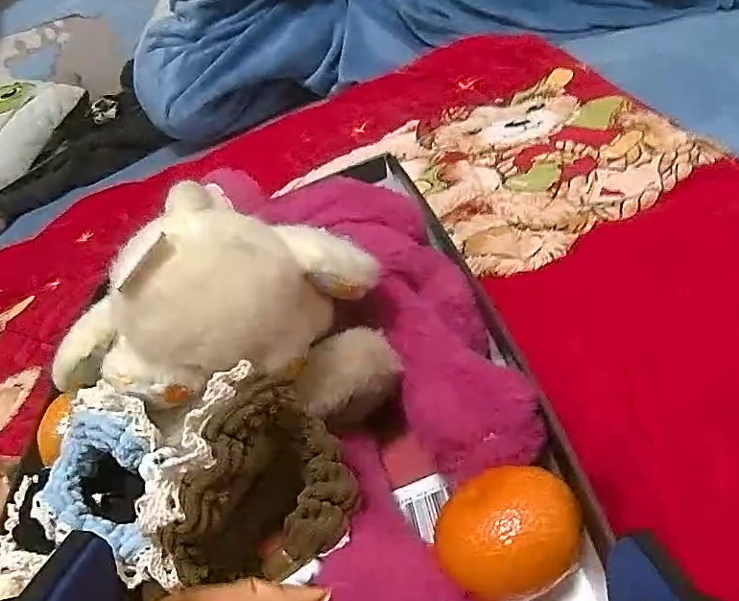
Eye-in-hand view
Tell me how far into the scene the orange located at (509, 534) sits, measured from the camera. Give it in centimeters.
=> Roughly 12.7 centimeters.
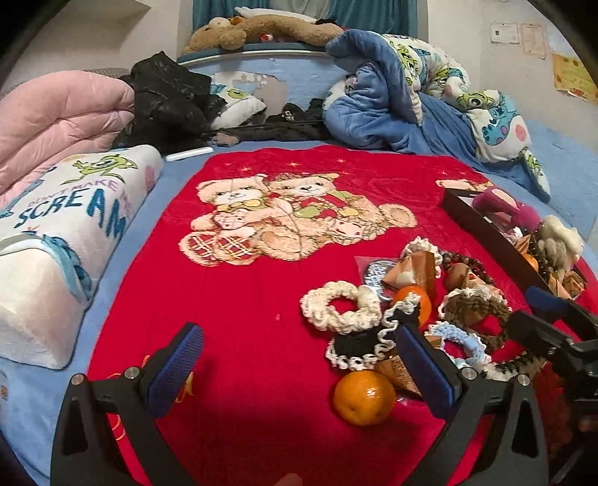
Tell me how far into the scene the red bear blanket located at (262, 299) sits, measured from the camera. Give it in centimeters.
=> Roughly 19.5 centimeters.
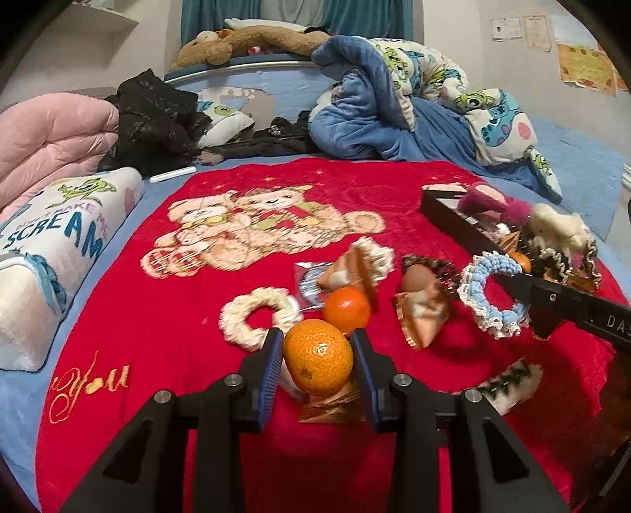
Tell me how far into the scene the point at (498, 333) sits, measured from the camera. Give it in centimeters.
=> Roughly 11.2 centimeters.
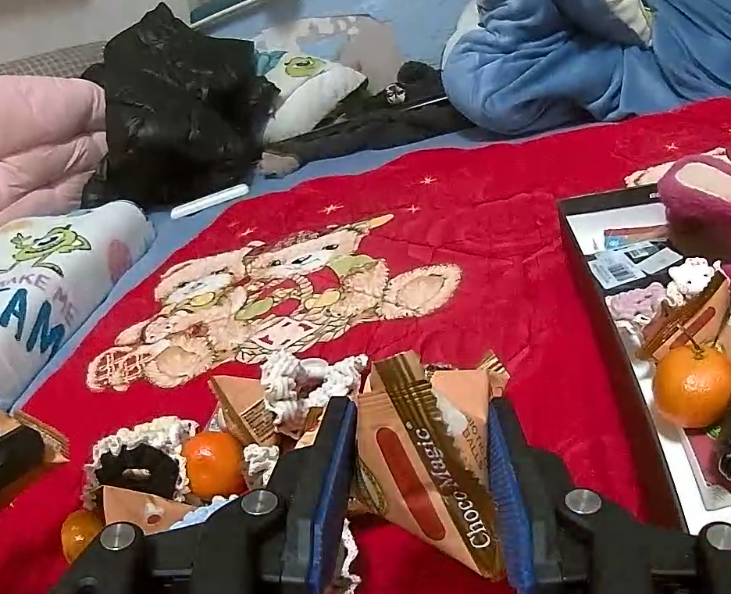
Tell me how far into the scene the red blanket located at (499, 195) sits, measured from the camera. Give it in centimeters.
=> Roughly 52.5 centimeters.
